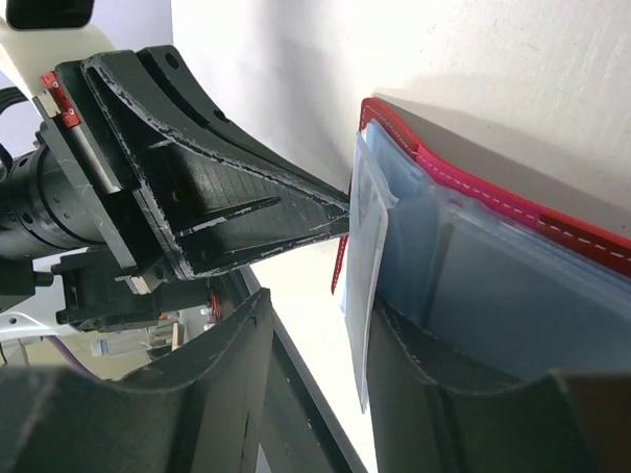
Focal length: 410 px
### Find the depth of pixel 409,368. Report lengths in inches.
It's 3.0 inches away.

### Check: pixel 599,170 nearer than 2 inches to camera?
no

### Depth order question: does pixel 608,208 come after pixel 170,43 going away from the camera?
no

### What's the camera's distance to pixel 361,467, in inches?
8.8 inches from the camera.

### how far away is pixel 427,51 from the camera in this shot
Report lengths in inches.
It's 5.5 inches away.

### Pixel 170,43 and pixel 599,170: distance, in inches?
Best guess: 25.6 inches.

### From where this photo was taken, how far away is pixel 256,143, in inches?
It's 7.6 inches away.

